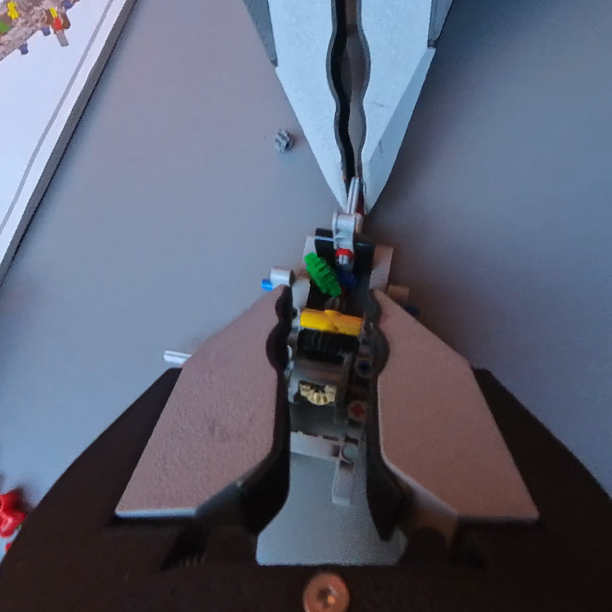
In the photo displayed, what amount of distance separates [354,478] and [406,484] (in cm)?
10.3

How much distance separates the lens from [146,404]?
0.085m

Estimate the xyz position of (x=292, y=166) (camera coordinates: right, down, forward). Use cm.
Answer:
(-0.5, -6.9, 20.3)

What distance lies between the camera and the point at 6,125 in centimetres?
21.4

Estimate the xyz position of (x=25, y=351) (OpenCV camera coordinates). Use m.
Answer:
(-0.126, 0.022, 0.185)

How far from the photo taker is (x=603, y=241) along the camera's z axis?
181mm

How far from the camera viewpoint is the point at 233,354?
0.100m

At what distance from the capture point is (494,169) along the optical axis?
0.196 m

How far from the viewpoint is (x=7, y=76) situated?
22.2 cm

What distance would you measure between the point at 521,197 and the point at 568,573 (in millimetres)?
181

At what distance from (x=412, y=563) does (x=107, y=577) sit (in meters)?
0.044

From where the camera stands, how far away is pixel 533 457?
2.68 inches

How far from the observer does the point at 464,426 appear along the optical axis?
0.248 ft

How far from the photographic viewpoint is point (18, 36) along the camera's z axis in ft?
0.753

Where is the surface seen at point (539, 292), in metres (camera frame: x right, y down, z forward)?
(0.111, -0.005, 0.177)
